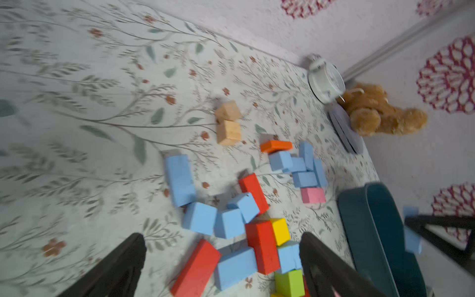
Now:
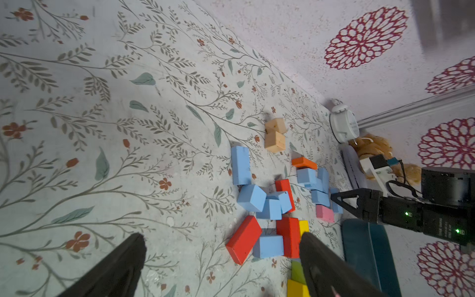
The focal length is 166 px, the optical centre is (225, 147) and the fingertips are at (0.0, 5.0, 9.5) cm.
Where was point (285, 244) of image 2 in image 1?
[257, 258]
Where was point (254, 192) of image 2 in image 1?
[195, 214]
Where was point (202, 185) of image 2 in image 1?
[121, 226]
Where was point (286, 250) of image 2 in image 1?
[259, 265]
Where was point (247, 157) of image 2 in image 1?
[186, 167]
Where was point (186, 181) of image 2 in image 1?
[93, 230]
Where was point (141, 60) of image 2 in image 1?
out of view
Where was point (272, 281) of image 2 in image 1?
out of view
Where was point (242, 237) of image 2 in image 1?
[191, 274]
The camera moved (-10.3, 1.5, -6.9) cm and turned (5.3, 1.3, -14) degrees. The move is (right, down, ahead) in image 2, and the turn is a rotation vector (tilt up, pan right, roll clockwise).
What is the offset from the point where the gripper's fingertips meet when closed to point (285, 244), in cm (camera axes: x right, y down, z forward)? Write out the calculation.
Match in image 1: (257, 258)
Lens distortion: small
With the camera's turn undone = (257, 258) rotated by (-5.3, -1.3, 14) degrees = (224, 286)
Shift in x = 224 - 285 = -61 px
Pixels from centre = 224 - 225 = -1 px
Depth = (focal length * move right - pixels from centre * move ahead) / shift = (166 * (-10.3) - (-1) * (-6.9)) / (-61) = (-1709.8 - 6.9) / (-61) = -1716.7 / (-61) = 28.1 cm
Right of the camera ~ 10.1 cm
Down from the camera ~ 15.5 cm
Offset = (right, down, depth) - fingertips = (10.1, 15.5, 28.1) - (0.0, 5.0, 9.5) = (10.1, 10.5, 18.6) cm
Is that point where the fingertips would close? no
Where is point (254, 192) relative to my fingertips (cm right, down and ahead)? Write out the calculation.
Match in image 1: (195, 214)
Lens distortion: small
With the camera's turn undone = (195, 214) rotated by (-5.3, -1.3, 14) degrees = (172, 223)
Shift in x = 172 - 254 = -82 px
Pixels from centre = 172 - 225 = -53 px
Depth = (focal length * move right - pixels from centre * move ahead) / shift = (166 * (-10.3) - (-53) * (-6.9)) / (-82) = (-1709.8 - 365.7) / (-82) = -2075.5 / (-82) = 25.3 cm
Right of the camera ~ 4.4 cm
Down from the camera ~ 6.5 cm
Offset = (right, down, depth) - fingertips = (4.4, 6.5, 25.3) - (0.0, 5.0, 9.5) = (4.4, 1.5, 15.8) cm
Is that point where the fingertips would close? no
